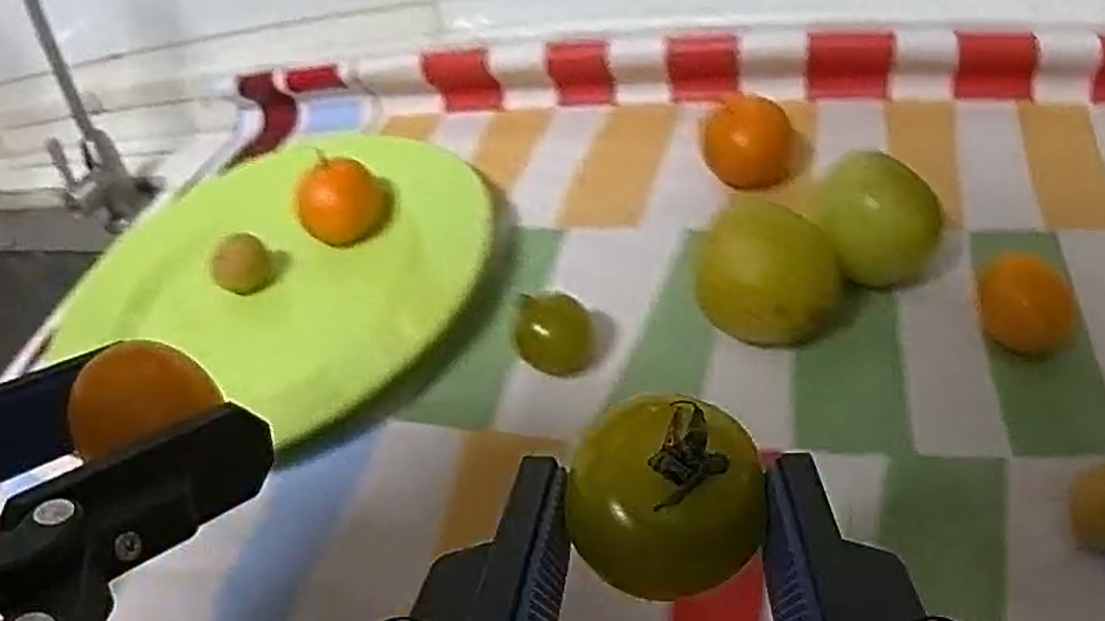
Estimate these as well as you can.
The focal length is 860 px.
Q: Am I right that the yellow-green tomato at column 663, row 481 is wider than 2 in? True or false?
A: False.
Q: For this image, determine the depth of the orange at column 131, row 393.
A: 5.3 in.
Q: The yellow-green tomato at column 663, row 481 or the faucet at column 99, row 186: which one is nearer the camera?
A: The yellow-green tomato.
